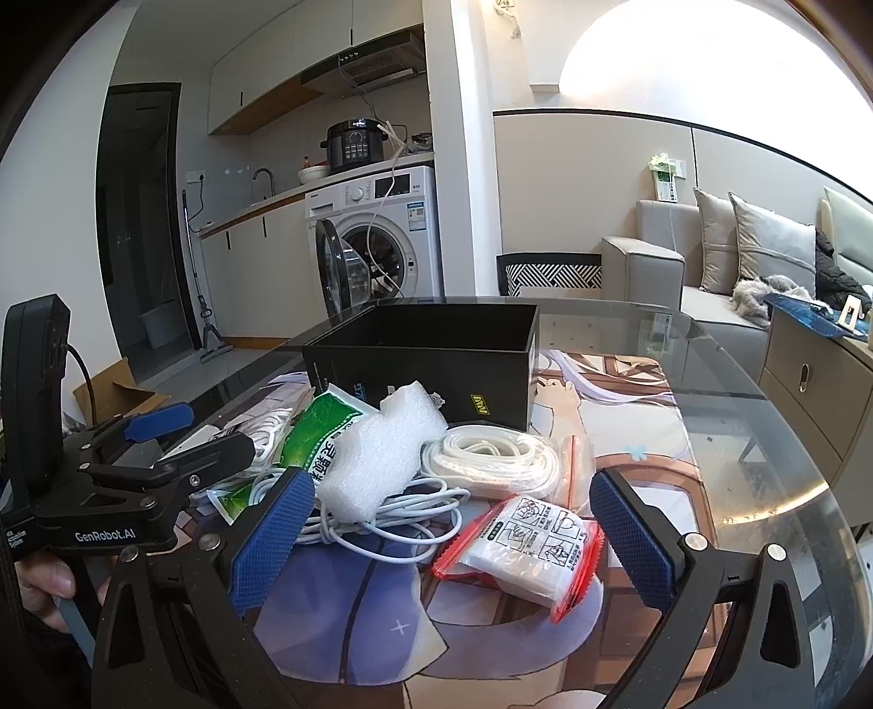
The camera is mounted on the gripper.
Looking at the foam block @ [377, 456], how wide is it? (Unit: inches) 1.6
Along the viewing direction, how far away is the foam block @ [377, 456]? (Unit: inches) 6.3
Can you see whether the black box @ [468, 353] or the washing machine @ [374, 230] is farther from the camera? washing machine
How far does the camera sit from the red-edged packet @ [528, 547]? (Unit: inches) 5.1
Find the distance between the red-edged packet @ [528, 547] and the foam block @ [377, 456]. (Unit: inches) 3.3
